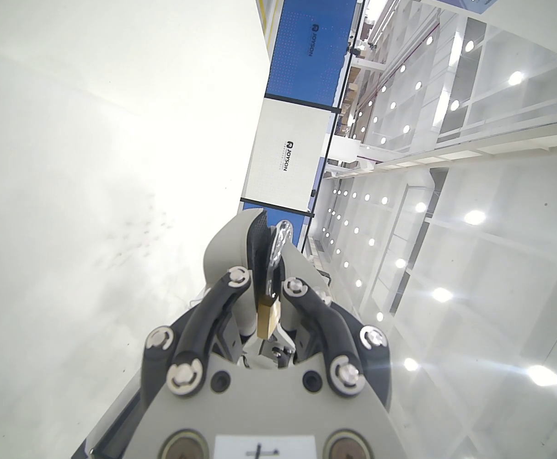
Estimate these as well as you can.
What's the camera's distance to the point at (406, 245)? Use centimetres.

Depth: 451.0 cm.

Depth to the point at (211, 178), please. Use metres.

The point at (211, 178) sits about 0.385 m away.

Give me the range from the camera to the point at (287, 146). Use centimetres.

The point at (287, 146) sits about 272.9 cm away.

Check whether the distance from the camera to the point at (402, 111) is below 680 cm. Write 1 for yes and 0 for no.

1

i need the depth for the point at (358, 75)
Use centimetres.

Its depth is about 611.7 cm.

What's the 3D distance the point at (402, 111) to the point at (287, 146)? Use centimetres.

Roughly 399.0 cm in a straight line.

